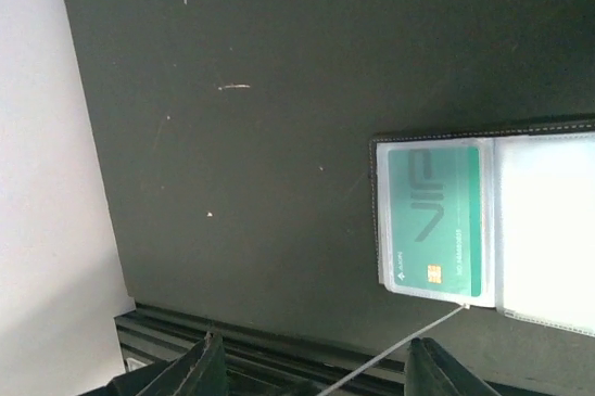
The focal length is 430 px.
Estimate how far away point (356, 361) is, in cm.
32.9
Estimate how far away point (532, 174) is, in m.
0.207
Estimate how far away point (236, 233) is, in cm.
40.4
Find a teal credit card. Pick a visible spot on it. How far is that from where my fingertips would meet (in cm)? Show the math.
Where the fingertips would meet: at (316, 360), depth ≈ 9.6 cm
Teal credit card: at (434, 181), depth ≈ 24.1 cm
Forward = object depth − fingertip depth = 24.1 − 9.6 = 14.5 cm
Right of the fingertips ≈ 7.1 cm
Down from the fingertips ≈ -5.1 cm
Distance = √(forward² + right² + down²) = √(14.5² + 7.1² + (-5.1)²) = 16.9 cm
